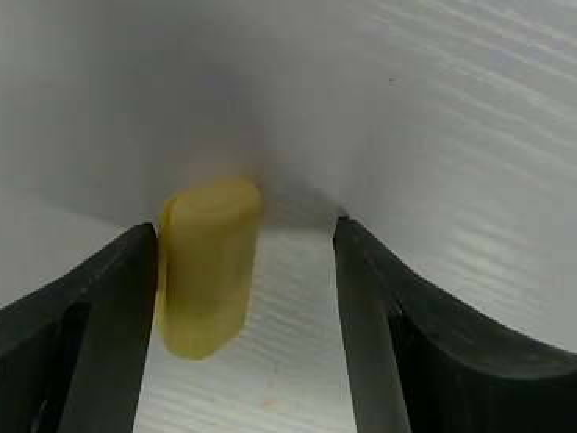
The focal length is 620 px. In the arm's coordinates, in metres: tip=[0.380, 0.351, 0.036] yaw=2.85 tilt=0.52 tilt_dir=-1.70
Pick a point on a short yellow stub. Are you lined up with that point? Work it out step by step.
Short yellow stub: pixel (210, 224)
Going straight down, the gripper lands at: (245, 234)
Error right in the picture ≈ -0.006 m
Error up in the picture ≈ 0.009 m
Picture right, in the arm's axes = (cos(yaw), sin(yaw)) = (cos(2.85), sin(2.85)) = (-0.958, 0.287)
Picture up, in the arm's axes = (-sin(yaw), cos(yaw)) = (-0.287, -0.958)
Move = error right × picture right + error up × picture up = -0.006 × (-0.958, 0.287) + 0.009 × (-0.287, -0.958) = (0.003, -0.010) m
Target = tip + move = (0.380, 0.351) + (0.003, -0.010) = (0.383, 0.341) m
Length of the move = √(0.003² + (-0.010)²) = 0.010 m
Lined up (within 0.02 m)? 0.010 < 0.02, so yes
